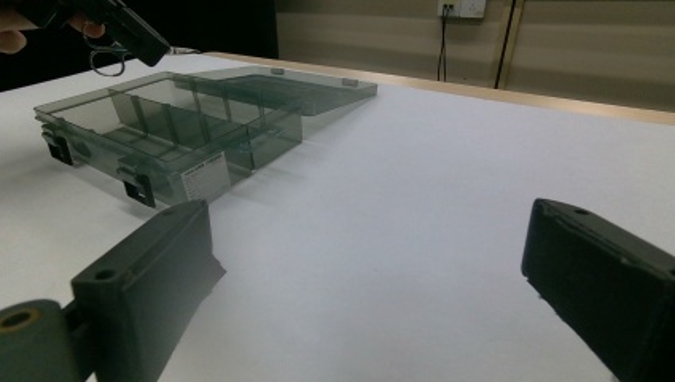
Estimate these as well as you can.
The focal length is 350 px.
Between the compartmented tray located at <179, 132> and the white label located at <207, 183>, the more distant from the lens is the compartmented tray.
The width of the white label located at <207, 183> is 3 centimetres.
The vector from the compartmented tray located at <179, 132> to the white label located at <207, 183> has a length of 10 centimetres.
